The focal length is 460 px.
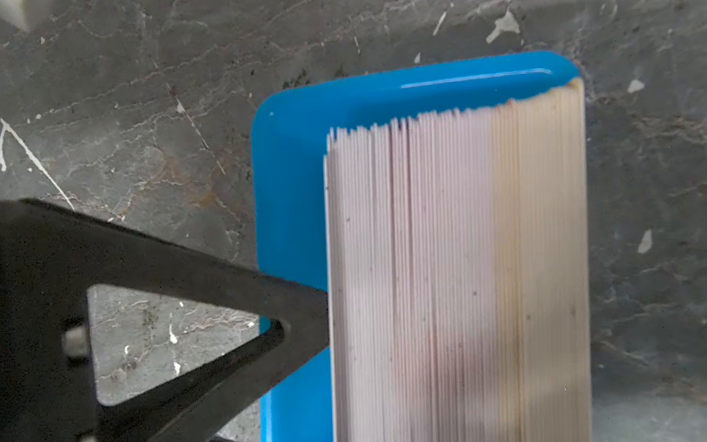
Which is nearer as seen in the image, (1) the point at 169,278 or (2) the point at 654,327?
(1) the point at 169,278

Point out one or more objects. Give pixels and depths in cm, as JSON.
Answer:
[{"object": "blue tray", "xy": [291, 204], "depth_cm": 14.7}, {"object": "credit cards", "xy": [454, 304], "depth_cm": 11.0}]

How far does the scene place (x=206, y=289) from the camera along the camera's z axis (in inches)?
4.40

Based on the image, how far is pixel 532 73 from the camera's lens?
11.0cm

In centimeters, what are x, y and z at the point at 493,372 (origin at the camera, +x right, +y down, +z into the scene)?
(3.4, 3.4, 10.5)

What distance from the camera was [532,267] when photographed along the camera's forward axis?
0.102 metres

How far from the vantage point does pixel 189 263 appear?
0.360 feet

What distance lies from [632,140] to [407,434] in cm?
10.8

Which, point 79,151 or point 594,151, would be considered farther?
point 79,151

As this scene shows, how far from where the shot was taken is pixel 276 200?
0.146m

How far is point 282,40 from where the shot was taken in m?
0.196

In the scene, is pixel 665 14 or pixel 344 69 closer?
pixel 665 14

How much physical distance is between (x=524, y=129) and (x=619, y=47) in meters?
0.067

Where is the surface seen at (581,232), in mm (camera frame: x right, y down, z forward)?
(51, 2, 98)

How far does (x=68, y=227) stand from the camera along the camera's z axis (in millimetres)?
92

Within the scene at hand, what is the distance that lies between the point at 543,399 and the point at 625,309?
0.057 meters

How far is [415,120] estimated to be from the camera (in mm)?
116
